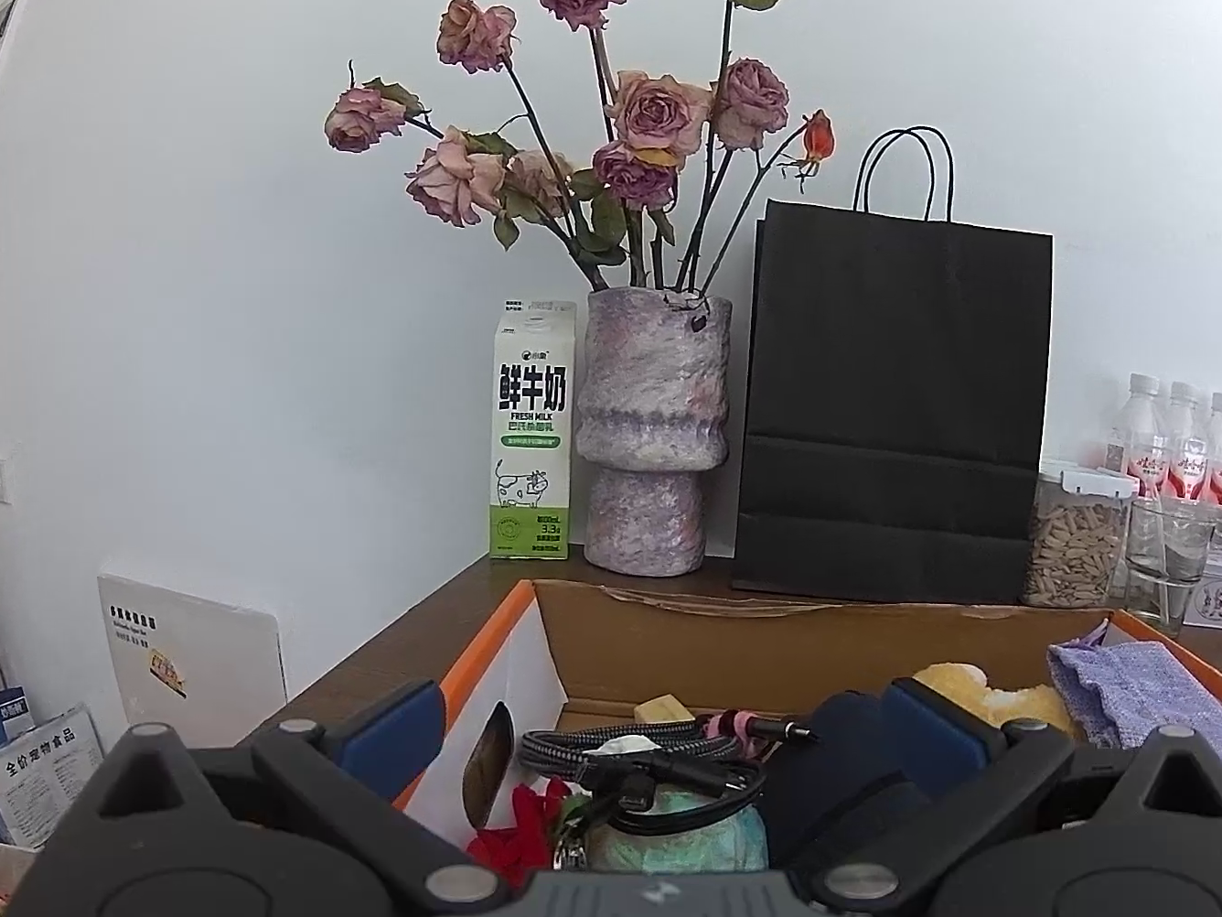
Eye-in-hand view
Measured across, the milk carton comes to 0.070 meters.
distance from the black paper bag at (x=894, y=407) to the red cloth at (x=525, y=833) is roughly 0.458 meters
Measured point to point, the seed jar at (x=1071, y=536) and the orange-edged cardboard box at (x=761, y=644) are 0.369 meters apart.
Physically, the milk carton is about 0.233 meters in length.
